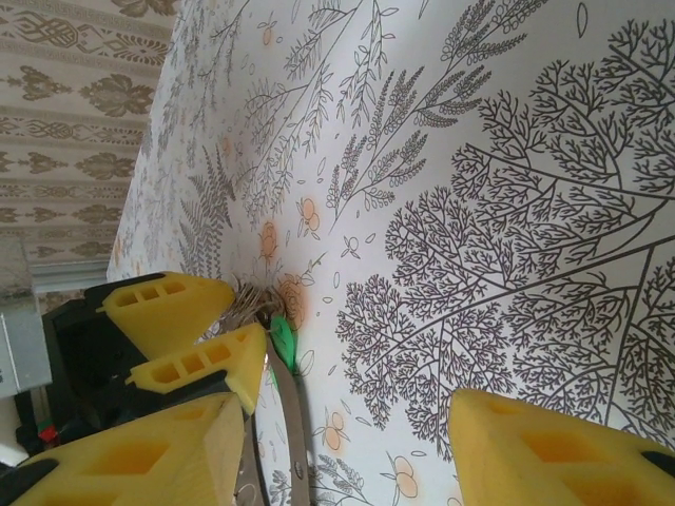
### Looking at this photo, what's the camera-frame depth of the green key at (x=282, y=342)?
21.6 centimeters

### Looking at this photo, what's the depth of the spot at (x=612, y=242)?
9.3 centimeters

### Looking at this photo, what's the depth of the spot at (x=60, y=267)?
77.9 centimeters

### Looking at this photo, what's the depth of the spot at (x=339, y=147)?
17.2 centimeters

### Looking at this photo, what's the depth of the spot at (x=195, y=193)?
32.6 centimeters

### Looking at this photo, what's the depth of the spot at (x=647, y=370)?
8.9 centimeters

